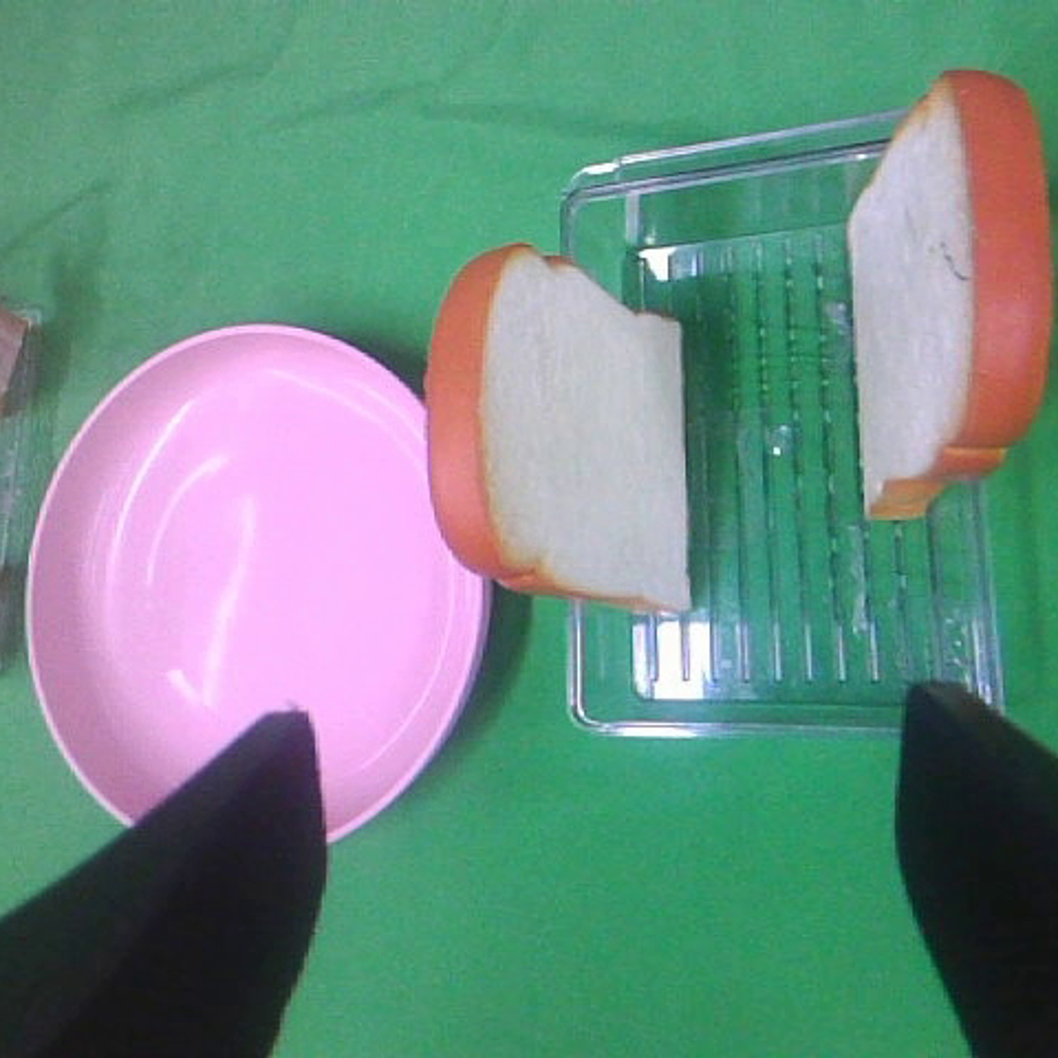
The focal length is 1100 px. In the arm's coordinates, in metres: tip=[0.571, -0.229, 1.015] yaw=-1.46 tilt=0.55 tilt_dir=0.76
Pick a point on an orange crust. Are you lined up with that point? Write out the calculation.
Orange crust: at (1003, 155)
Spot straight below the gripper: (851, 631)
Error right in the image ~ 0.047 m
Error up in the image ~ 0.122 m
Image right, in the arm's axes = (cos(yaw), sin(yaw)) = (cos(-1.46), sin(-1.46)) = (0.111, -0.994)
Image up, in the arm's axes = (-sin(yaw), cos(yaw)) = (0.994, 0.111)
Move = error right * image right + error up * image up = 0.047 * (0.111, -0.994) + 0.122 * (0.994, 0.111) = (0.126, -0.033) m
Target = tip + move = (0.571, -0.229) + (0.126, -0.033) = (0.697, -0.262) m
Length of the move = sqrt(0.126**2 + (-0.033)**2) = 0.130 m
Lined up (within 0.02 m)? 0.130 >= 0.02, so no
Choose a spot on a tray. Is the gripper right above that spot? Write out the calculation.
Tray: at (827, 607)
Spot straight below the gripper: (851, 631)
Error right in the image ~ -0.008 m
Error up in the image ~ 0.008 m
Image right, in the arm's axes = (cos(yaw), sin(yaw)) = (cos(-1.46), sin(-1.46)) = (0.111, -0.994)
Image up, in the arm's axes = (-sin(yaw), cos(yaw)) = (0.994, 0.111)
Move = error right * image right + error up * image up = -0.008 * (0.111, -0.994) + 0.008 * (0.994, 0.111) = (0.007, 0.009) m
Target = tip + move = (0.571, -0.229) + (0.007, 0.009) = (0.578, -0.220) m
Length of the move = sqrt(0.007**2 + 0.009**2) = 0.011 m
Lined up (within 0.02 m)? 0.011 < 0.02, so yes
